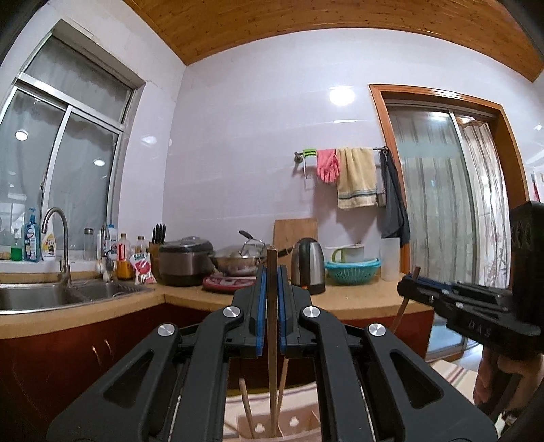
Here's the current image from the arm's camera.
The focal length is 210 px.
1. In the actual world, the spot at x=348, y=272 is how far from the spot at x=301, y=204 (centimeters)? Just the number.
52.8
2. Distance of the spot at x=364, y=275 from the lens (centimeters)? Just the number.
86.7
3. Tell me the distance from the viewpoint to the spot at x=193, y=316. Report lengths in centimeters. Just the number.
75.4
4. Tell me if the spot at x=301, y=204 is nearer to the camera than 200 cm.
yes
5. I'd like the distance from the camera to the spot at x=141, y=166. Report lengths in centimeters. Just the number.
133.6
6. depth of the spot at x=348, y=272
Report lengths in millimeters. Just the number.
882
